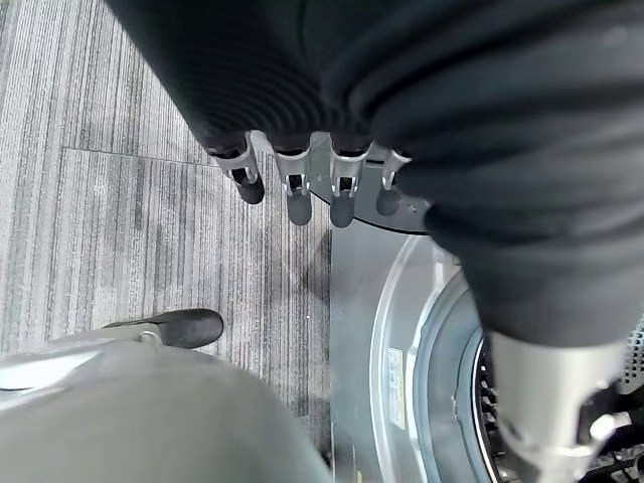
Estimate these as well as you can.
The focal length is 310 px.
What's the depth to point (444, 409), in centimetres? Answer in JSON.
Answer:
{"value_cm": 33.0}
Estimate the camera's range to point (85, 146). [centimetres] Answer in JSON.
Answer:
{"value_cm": 47.7}
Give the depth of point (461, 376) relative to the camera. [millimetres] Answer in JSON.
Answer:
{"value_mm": 326}
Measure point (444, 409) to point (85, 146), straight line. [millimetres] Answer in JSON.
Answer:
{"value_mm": 606}
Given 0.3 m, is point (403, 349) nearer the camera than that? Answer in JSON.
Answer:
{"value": false}
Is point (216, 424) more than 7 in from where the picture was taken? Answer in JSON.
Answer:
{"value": false}
